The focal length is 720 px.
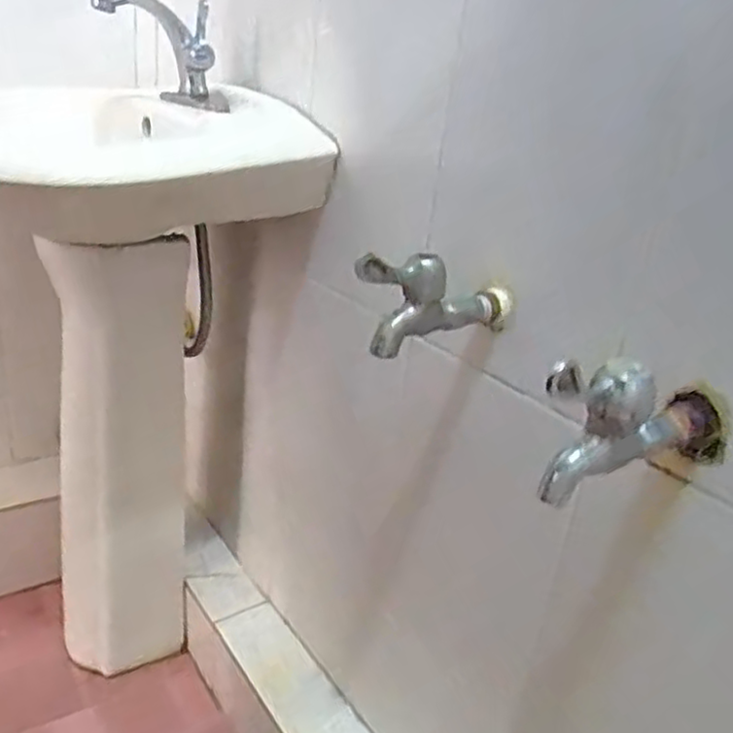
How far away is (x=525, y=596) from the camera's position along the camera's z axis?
60.3 centimetres

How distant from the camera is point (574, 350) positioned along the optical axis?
492 mm

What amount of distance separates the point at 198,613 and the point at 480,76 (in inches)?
30.05

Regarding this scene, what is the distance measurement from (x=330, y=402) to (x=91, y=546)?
0.379 meters

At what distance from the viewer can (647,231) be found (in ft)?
1.309

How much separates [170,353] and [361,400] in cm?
27.3

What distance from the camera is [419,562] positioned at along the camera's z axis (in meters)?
0.697

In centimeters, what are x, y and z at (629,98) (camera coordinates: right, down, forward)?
(16.2, -16.5, 44.1)

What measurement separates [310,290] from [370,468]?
0.655 ft

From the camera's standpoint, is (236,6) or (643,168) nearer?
(643,168)

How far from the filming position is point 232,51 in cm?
81.2

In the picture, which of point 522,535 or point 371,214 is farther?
point 371,214

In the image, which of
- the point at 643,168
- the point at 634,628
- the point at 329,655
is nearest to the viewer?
the point at 643,168

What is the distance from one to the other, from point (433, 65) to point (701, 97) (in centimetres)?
27.4

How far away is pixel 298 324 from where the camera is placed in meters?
0.795

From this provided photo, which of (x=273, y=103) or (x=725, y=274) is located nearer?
(x=725, y=274)

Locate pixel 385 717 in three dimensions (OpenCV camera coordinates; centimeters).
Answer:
(2.0, 37.4, 76.2)

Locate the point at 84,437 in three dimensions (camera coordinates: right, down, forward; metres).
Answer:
(-0.338, 0.085, 0.856)

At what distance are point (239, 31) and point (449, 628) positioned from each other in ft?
2.200

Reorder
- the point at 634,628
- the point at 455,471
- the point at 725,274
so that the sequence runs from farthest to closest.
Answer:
the point at 455,471 > the point at 634,628 > the point at 725,274

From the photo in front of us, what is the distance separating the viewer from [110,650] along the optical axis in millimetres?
921

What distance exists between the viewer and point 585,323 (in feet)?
1.566

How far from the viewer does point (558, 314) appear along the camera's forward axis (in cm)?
50.2
